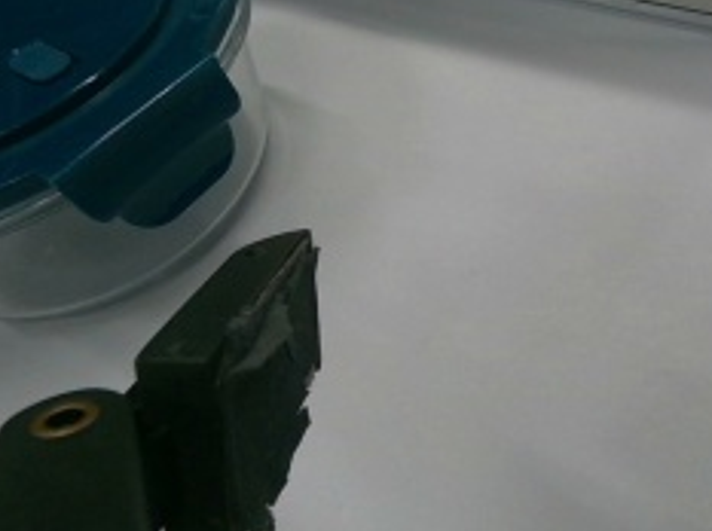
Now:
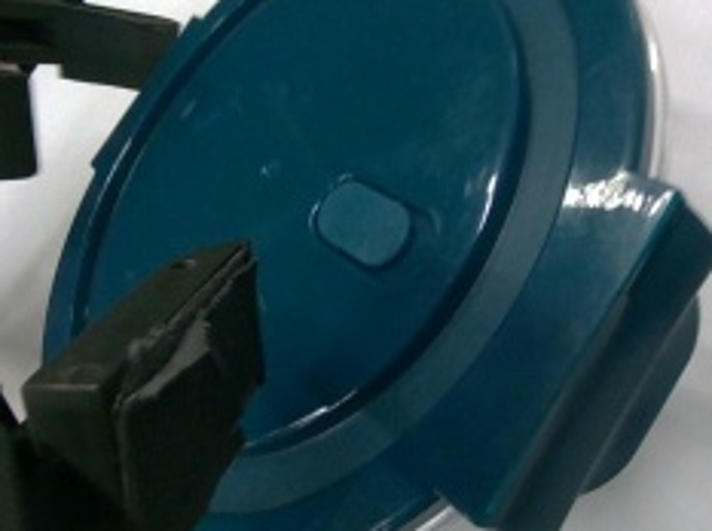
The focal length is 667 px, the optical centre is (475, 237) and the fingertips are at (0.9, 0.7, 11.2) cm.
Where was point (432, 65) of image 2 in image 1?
out of view
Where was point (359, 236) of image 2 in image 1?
[34, 67]
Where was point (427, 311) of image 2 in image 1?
[62, 100]
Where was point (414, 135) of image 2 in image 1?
[90, 24]
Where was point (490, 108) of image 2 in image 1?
[140, 16]
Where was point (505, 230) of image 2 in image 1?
[126, 70]
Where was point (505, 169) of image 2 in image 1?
[136, 42]
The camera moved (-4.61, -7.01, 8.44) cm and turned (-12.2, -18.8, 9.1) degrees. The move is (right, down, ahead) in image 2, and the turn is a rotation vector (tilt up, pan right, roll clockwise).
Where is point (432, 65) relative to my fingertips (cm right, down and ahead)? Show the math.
Same point in image 1: out of view, so can't triangulate
Depth by eye ~ 11.8 cm
Right of the camera = (x - centre x) * depth / focal length = (432 - 475) * 11.8 / 667 = -0.8 cm
Down from the camera = (y - centre y) * depth / focal length = (65 - 237) * 11.8 / 667 = -3.0 cm
Offset = (right, down, depth) - fingertips = (-0.8, -3.0, 11.8) - (0.9, 0.7, 11.2) = (-1.7, -3.7, 0.6) cm
Is that point where the fingertips would close? no
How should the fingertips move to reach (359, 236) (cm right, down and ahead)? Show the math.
Same point in image 1: (34, 67)
Lens distortion: small
Corrected for the turn = (34, 67) rotated by (12.2, 18.8, -9.1) degrees = (254, -5)
Disparity in y = -5 - 236 = -241 px
Pixels from centre = -5 - 237 = -242 px
Depth = (focal length * move down - pixels from centre * move ahead) / disparity = (667 * (-7.01) - (-242) * 8.44) / (-241) = (-4675.67 - (-2042.48)) / (-241) = -2633.19 / (-241) = 10.9 cm
Right of the camera = (x - centre x) * depth / focal length = (359 - 475) * 10.9 / 667 = -1.9 cm
Down from the camera = (y - centre y) * depth / focal length = (236 - 237) * 10.9 / 667 = 0.0 cm
Offset = (right, down, depth) - fingertips = (-1.9, 0.0, 10.9) - (0.9, 0.7, 11.2) = (-2.8, -0.7, -0.3) cm
Is that point where the fingertips would close? maybe
